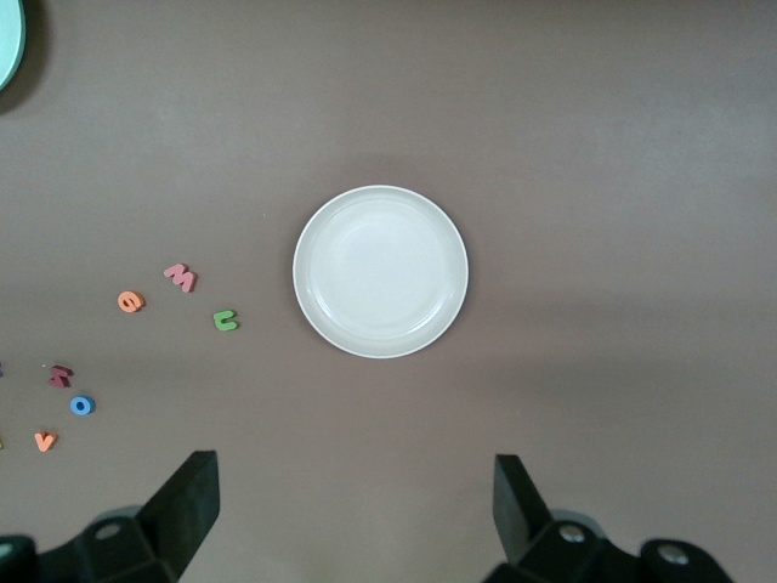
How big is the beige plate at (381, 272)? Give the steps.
Real size ≈ 20.0 cm
Opposite edges: (318, 210), (442, 334)
Size in the image = √((442 − 318)² + (334 − 210)²) = 175 px
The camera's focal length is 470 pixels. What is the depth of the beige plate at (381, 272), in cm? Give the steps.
Depth = focal length × real size ÷ size in the image = 470 × 20.0 ÷ 175 = 53.7 cm
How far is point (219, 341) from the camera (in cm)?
57.7
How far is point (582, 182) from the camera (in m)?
0.535
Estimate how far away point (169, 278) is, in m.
0.562
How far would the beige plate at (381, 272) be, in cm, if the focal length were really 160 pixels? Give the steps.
Depth = focal length × real size ÷ size in the image = 160 × 20.0 ÷ 175 = 18.3 cm
